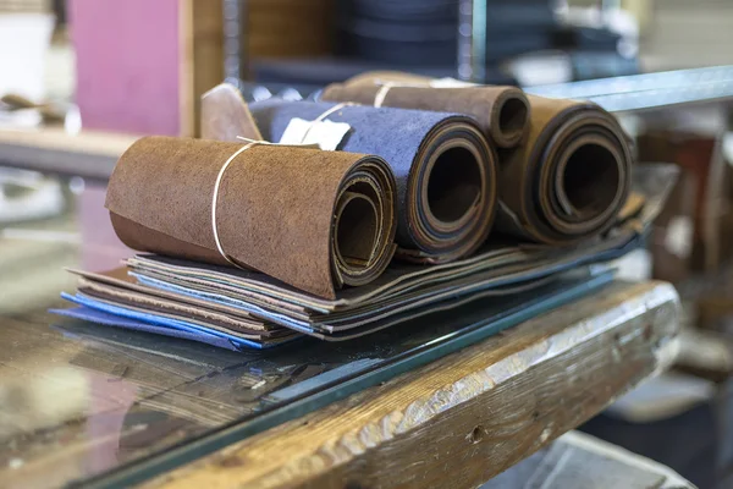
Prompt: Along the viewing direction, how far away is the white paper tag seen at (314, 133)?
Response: About 56.6 in

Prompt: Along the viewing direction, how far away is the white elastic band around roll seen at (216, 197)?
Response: About 51.2 in

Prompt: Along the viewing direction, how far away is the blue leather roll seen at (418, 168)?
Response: About 53.4 in

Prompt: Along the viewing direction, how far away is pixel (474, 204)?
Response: About 56.5 in

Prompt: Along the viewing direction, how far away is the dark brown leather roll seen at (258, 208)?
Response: About 50.0 in

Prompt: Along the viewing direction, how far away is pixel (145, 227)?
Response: About 53.9 in

